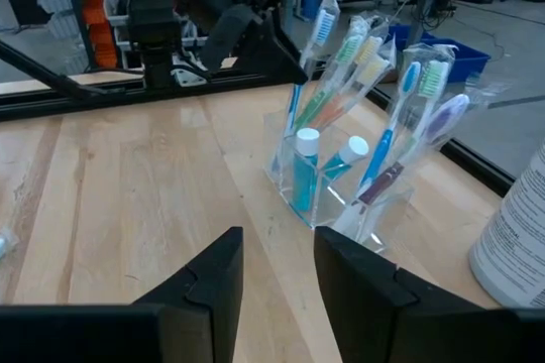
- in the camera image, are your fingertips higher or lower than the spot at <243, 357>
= higher
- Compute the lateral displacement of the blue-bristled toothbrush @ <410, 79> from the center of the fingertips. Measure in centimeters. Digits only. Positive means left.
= -12.9
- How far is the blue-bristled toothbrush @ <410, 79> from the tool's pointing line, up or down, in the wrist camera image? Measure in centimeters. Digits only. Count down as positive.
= -4.1
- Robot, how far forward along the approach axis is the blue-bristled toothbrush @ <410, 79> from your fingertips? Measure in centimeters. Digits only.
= 19.6
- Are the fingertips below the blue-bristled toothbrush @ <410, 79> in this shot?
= yes
